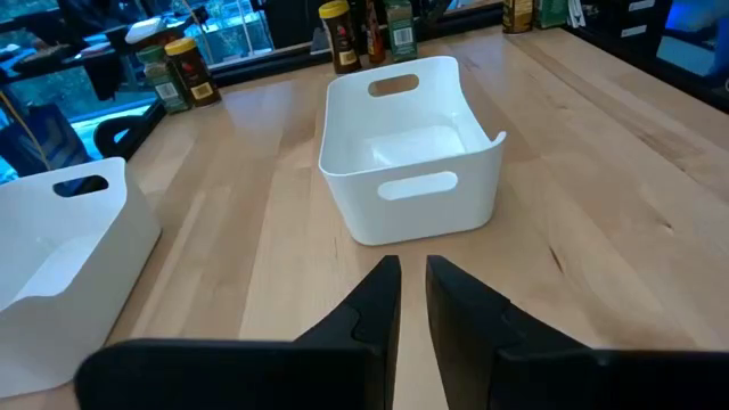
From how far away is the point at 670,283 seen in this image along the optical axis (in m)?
0.238

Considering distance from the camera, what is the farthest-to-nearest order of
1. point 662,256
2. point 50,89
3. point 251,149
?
1. point 50,89
2. point 251,149
3. point 662,256

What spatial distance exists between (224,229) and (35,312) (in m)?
0.160

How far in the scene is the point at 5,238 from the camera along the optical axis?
0.352m

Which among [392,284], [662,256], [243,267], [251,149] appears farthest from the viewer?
[251,149]

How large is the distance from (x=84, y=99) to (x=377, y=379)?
3.697 m

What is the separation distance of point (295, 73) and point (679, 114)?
579 millimetres

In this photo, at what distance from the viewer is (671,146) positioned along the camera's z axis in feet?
1.104

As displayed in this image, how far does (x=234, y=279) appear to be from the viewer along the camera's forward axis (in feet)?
1.041

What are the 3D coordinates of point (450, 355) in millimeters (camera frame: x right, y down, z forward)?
(18, 31, 79)

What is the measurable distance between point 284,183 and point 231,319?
17.3 centimetres

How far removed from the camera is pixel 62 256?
38.4cm

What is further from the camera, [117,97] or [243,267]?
[117,97]

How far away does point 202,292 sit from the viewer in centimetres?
31.3

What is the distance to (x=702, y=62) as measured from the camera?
44.5cm

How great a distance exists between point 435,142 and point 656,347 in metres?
0.266

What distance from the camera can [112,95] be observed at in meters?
2.791

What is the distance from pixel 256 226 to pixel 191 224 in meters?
0.080

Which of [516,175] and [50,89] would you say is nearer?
[516,175]

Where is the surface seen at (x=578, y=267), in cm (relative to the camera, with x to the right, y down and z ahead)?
(14.9, 4.1, 26.1)

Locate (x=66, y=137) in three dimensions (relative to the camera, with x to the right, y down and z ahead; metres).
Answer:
(-2.095, -0.498, 2.534)

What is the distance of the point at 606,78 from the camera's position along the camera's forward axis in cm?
45.6
